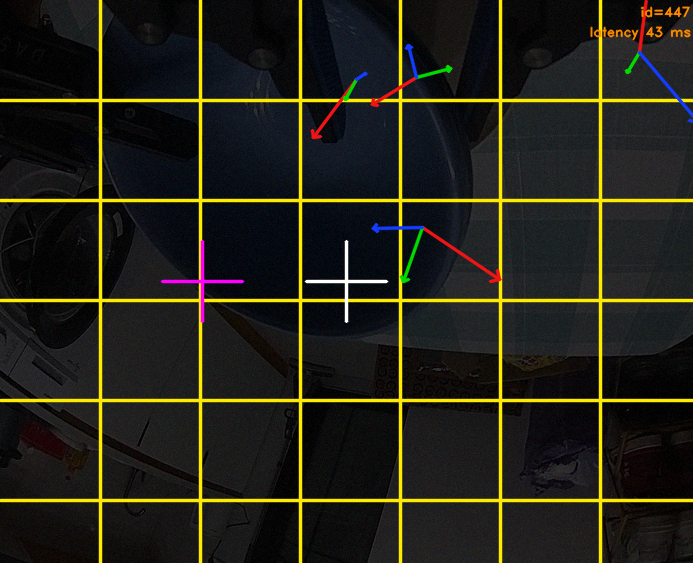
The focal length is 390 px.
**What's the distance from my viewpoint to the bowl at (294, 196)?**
8.2 inches.

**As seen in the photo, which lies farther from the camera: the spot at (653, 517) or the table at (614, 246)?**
The spot at (653, 517).

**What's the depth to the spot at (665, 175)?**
8.5 inches.

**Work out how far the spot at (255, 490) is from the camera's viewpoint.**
72.9 inches.

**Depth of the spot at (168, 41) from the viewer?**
5.1 inches.

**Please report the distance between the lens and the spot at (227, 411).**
70.5 inches.

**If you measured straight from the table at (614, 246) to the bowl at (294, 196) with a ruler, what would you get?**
11.3 inches.

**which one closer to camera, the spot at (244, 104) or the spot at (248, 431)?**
The spot at (244, 104).

